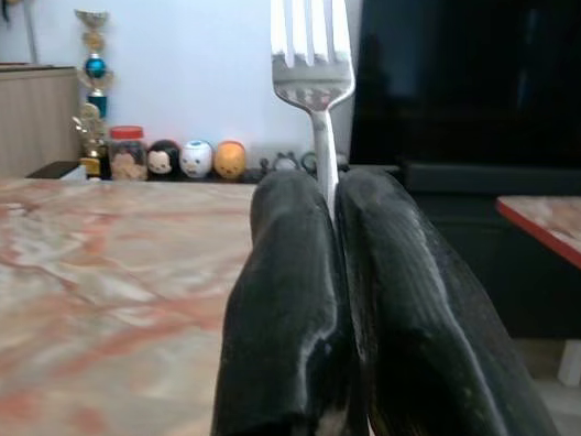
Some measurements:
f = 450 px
Calculate the distance from the spot at pixel (197, 258) to the fork @ (314, 78). Measure in m. Digits only.
Answer:
0.399
How far into the scene is the spot at pixel (34, 214), counting from the camera? Measure in m. Digits only.
Answer:
0.598
Which has the lower depth value, the fork @ (314, 78) or the spot at pixel (392, 192)?
Answer:
spot at pixel (392, 192)
How distant is the spot at pixel (9, 339) from the spot at pixel (392, 192)? Measure in m. Digits only.
Answer:
0.368
I need to know which is nearer the camera, the spot at pixel (133, 239) or the spot at pixel (165, 327).
Answer:
spot at pixel (165, 327)
Give me the depth of the spot at pixel (197, 258). Measure in m. Digits only.
Answer:
0.494
